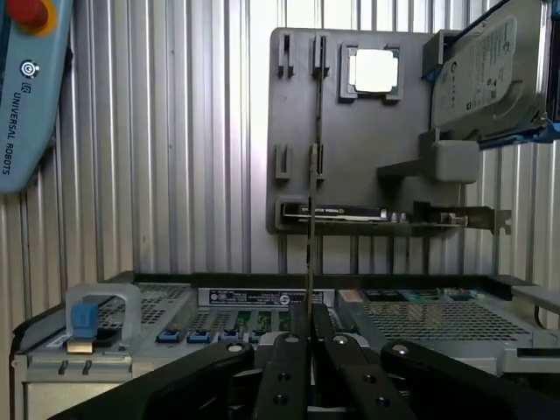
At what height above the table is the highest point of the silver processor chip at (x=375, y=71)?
0.9 in
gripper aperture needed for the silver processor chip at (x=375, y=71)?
1.9 in
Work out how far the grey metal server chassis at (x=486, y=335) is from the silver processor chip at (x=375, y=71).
10.2 in
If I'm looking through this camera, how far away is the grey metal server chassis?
9.7 in
